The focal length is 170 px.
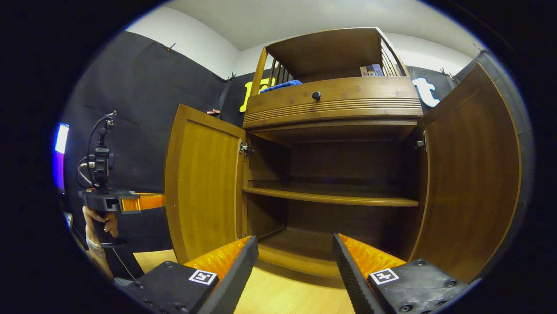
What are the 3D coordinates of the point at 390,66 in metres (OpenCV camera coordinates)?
(0.459, -0.453, 0.463)

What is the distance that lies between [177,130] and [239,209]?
1.157 feet

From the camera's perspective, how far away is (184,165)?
354 mm

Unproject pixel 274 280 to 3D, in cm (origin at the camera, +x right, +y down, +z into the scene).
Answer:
(-3.0, 51.9, 43.9)

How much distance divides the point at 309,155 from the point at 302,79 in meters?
0.572

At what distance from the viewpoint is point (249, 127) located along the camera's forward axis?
54.4 centimetres

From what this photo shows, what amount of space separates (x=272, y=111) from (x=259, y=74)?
292mm

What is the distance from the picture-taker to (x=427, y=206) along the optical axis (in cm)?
21.5

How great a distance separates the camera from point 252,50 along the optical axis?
1.637m

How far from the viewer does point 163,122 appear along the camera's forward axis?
79.3cm

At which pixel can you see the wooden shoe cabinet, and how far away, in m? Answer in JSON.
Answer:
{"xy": [334, 105], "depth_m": 0.402}

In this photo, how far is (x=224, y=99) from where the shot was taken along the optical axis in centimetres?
120.6

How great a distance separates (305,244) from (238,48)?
2453mm

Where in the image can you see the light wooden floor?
[283, 308]

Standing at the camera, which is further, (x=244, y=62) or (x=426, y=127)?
(x=244, y=62)

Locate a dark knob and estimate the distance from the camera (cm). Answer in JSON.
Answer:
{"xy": [316, 95], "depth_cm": 41.5}

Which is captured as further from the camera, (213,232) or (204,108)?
(204,108)

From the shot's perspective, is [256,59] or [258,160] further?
[256,59]

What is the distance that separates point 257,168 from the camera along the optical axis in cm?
61.8

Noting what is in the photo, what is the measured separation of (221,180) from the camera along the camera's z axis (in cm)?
46.5
